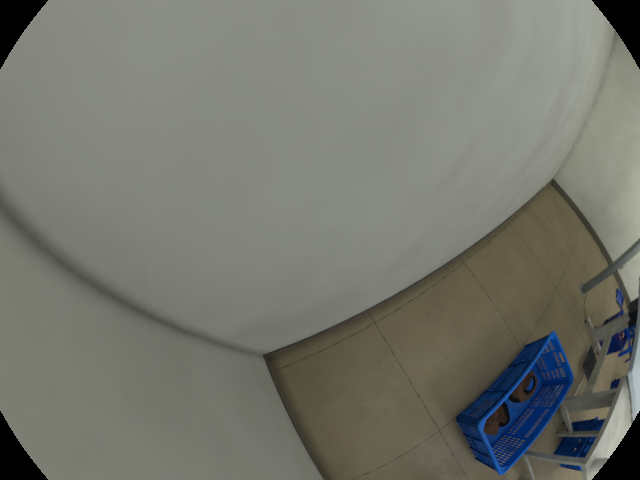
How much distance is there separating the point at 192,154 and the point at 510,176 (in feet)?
3.41

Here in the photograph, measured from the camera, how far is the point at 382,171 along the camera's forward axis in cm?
31.6

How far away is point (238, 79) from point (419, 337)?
1.35 metres

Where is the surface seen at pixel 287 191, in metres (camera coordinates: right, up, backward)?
(-0.041, 0.061, -0.270)

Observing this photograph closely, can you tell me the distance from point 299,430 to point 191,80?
128.0 centimetres

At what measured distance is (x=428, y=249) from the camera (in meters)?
0.77

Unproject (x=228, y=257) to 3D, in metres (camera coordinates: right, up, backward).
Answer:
(-0.142, -0.027, -0.317)

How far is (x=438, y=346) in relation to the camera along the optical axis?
104.7cm

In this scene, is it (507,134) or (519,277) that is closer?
(507,134)

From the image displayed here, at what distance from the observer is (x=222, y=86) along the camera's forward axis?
14.0cm

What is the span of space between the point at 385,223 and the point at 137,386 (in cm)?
56.3

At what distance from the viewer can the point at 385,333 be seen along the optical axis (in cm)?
113.0

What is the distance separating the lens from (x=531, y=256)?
1.28 m

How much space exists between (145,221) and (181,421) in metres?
0.36

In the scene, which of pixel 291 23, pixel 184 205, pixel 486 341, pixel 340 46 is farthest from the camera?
pixel 486 341

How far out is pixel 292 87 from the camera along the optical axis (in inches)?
6.61

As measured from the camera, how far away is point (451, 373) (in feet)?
3.09

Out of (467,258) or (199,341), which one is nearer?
(199,341)

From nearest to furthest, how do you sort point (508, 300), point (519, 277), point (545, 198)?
point (508, 300)
point (519, 277)
point (545, 198)

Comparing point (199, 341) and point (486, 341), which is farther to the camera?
point (486, 341)

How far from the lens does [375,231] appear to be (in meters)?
0.46

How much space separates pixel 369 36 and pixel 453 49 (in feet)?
0.46

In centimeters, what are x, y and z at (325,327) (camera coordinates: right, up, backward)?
(2.8, -43.9, -103.7)
